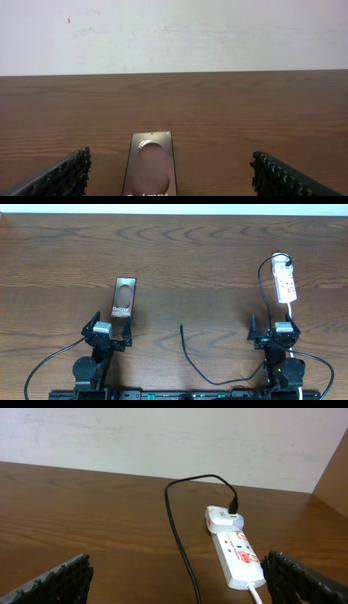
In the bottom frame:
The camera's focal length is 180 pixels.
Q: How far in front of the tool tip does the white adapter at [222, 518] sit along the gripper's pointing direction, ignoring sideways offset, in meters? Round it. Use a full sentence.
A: For the fingertips to be even with the white adapter at [222, 518], the arm must advance 0.24 m.
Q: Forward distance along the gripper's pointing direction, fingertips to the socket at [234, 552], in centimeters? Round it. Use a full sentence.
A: Along the gripper's pointing direction, the socket at [234, 552] lies ahead of the fingertips by 18 cm.
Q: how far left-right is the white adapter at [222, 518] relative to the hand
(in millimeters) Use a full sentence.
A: Measured left/right from the fingertips, the white adapter at [222, 518] sits 99 mm right.
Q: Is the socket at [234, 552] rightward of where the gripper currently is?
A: Yes
